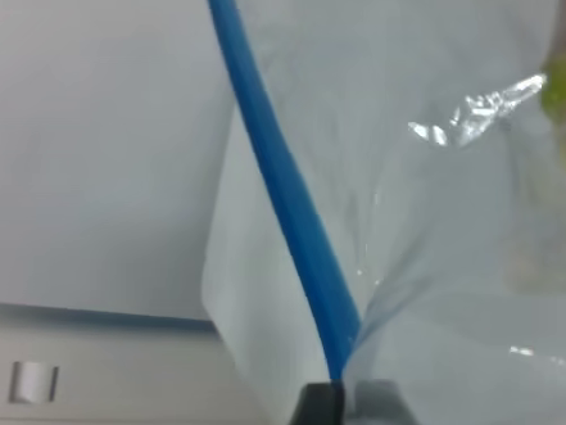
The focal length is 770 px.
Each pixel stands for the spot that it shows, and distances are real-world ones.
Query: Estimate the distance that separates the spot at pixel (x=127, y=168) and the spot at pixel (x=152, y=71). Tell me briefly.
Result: Estimated: 0.108 metres.
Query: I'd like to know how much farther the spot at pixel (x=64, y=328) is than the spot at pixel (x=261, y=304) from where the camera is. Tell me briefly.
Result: Roughly 0.717 metres farther from the camera.
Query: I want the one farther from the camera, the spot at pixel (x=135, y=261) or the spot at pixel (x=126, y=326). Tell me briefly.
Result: I think the spot at pixel (x=126, y=326).
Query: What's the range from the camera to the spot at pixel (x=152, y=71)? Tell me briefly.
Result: Close to 0.805 metres.
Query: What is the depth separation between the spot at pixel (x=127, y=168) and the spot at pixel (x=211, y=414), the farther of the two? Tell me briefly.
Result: The spot at pixel (x=211, y=414) is farther by 0.665 metres.
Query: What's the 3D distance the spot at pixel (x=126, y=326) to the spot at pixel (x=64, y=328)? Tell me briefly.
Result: I get 0.103 metres.
